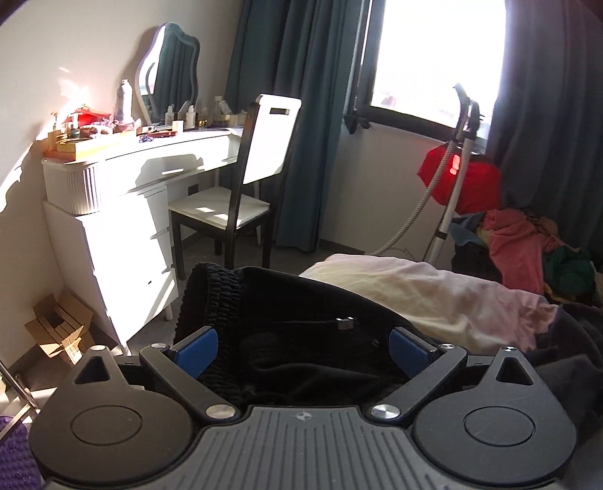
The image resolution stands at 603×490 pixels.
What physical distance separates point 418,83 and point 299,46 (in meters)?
0.749

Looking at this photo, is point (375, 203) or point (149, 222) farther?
point (375, 203)

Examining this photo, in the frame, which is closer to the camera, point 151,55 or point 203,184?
point 151,55

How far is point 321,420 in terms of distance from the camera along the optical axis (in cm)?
5.7

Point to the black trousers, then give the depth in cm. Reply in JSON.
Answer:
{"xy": [302, 332], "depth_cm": 33.7}

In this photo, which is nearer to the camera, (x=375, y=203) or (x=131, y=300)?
(x=131, y=300)

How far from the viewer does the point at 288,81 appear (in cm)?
144.7

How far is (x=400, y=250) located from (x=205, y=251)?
3.941ft

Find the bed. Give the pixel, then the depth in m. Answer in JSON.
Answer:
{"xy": [433, 290], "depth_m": 0.456}

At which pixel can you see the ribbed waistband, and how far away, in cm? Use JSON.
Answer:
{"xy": [211, 298], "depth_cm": 31.8}

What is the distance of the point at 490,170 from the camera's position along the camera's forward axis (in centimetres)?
101.0

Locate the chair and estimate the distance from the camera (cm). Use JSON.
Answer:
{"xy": [245, 181], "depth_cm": 106.0}

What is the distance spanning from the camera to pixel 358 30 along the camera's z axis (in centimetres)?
117.5

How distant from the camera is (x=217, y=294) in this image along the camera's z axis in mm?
322

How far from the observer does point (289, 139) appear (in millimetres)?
1206

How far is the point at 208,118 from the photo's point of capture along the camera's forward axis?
1253 mm

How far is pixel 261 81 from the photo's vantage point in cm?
145.6

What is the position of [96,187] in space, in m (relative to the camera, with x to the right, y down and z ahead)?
(-0.581, -0.210, 0.604)

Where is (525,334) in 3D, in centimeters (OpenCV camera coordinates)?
(41.9, 13.8, 39.5)

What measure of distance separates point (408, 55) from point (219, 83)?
46.75 inches

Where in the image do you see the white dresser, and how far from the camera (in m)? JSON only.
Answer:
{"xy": [124, 211], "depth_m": 0.743}

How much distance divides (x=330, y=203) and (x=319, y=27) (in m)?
1.145
